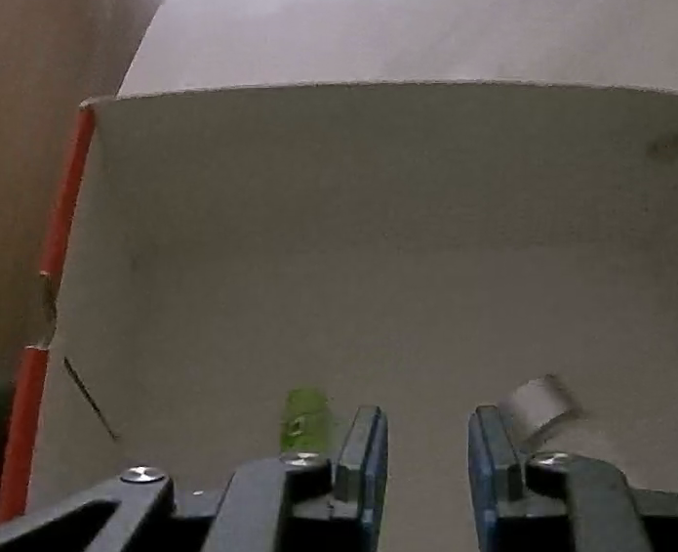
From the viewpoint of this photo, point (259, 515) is 0.09m away.
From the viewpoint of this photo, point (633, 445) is 0.31m away.
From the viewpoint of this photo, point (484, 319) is 0.35m away.
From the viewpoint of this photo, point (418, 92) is 0.30m away.
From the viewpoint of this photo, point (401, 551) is 0.28m away.
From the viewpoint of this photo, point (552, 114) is 0.31m away.
